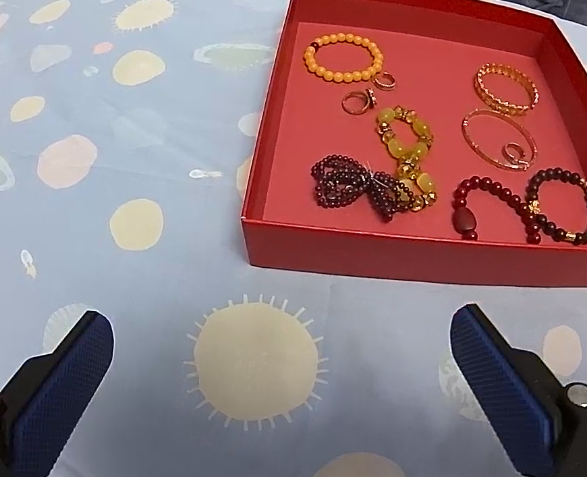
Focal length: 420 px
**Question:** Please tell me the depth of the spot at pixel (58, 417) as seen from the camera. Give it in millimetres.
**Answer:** ~70mm

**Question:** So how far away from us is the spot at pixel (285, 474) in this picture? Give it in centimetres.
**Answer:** ~17.3cm

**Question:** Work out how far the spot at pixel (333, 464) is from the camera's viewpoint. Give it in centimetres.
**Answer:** ~17.5cm

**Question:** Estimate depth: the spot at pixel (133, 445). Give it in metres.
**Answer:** ~0.175m

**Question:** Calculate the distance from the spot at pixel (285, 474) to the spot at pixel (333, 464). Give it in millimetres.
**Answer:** ~23mm

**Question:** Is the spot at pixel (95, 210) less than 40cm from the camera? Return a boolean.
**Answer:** true

